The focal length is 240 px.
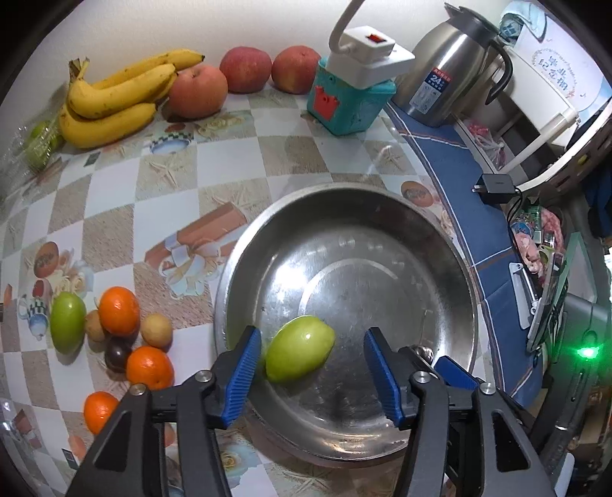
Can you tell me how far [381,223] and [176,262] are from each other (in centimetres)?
18.6

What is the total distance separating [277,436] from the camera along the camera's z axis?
12.1cm

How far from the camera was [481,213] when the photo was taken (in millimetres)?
296

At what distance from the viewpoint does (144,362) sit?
0.115m

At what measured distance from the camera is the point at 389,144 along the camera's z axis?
10.98 inches

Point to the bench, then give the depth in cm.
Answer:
(115, 199), 16.4 cm

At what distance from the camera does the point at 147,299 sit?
6.07 inches

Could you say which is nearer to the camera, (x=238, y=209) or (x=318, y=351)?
(x=318, y=351)

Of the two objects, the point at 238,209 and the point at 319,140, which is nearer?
the point at 238,209

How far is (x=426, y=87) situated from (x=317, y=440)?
49.3cm

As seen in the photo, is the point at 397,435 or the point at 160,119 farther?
the point at 160,119

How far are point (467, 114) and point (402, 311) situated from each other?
0.591 m

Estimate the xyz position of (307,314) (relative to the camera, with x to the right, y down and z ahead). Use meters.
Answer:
(-0.002, 0.036, 0.183)

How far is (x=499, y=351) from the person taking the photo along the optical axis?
22.6cm

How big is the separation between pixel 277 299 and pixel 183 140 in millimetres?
200

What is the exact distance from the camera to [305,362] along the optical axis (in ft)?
0.447

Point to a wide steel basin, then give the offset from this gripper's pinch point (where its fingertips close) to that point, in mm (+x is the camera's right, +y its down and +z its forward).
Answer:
(344,237), offset (32, -64, 81)

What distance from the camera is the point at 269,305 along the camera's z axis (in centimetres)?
17.6

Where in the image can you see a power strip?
(368, 55)

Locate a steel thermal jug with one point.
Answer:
[445, 76]

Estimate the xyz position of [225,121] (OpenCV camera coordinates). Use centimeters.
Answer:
(-9.8, -17.3, 22.3)
